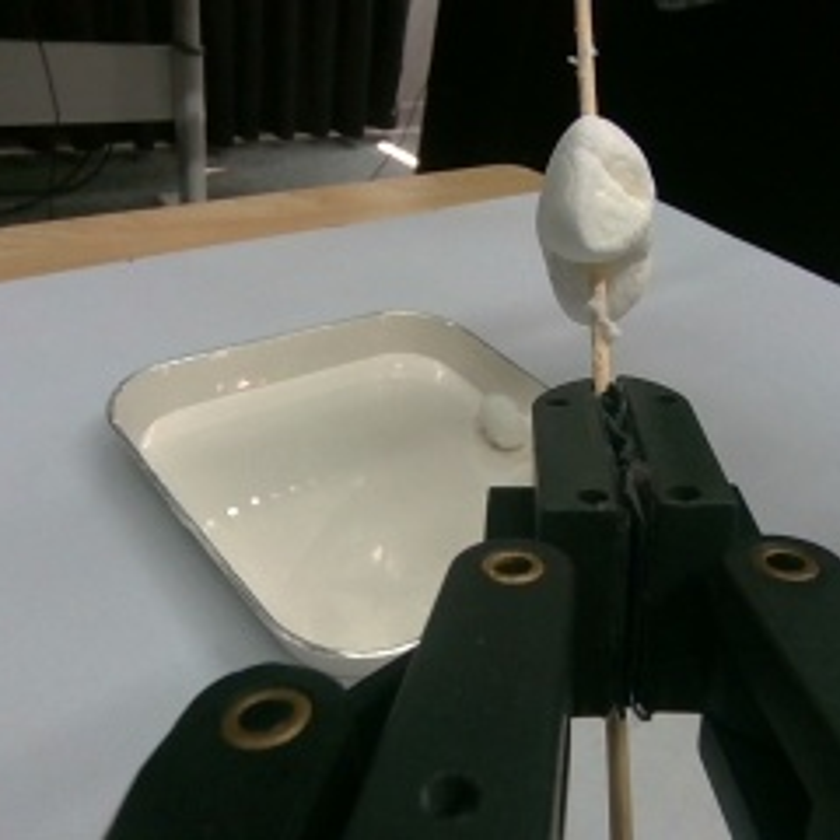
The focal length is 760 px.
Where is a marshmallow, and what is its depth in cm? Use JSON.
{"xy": [596, 204], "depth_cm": 12.9}
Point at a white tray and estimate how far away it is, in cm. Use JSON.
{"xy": [323, 463], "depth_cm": 27.7}
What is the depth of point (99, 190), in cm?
177.7
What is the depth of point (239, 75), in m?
2.085
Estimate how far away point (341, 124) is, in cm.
238.9
